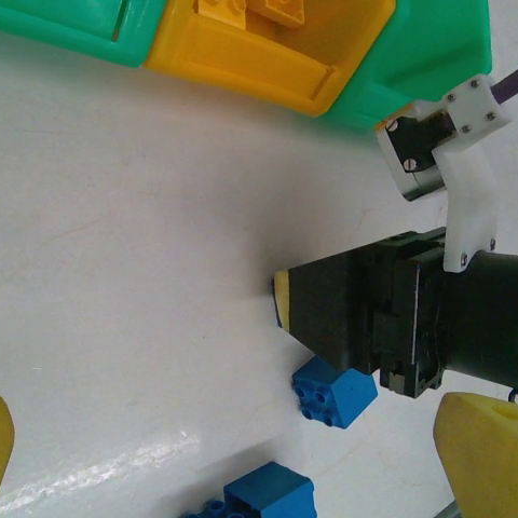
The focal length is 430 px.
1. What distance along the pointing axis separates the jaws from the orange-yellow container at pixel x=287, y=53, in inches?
Approx. 6.8 in
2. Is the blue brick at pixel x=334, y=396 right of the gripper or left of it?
Right
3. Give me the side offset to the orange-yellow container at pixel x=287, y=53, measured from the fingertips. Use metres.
0.034 m to the right
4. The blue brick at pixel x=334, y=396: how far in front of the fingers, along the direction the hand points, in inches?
Approx. 4.8 in
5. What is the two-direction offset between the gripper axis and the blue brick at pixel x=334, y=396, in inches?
2.7 in to the right and 4.3 in down
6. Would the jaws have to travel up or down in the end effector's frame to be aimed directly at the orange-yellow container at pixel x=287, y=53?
Up
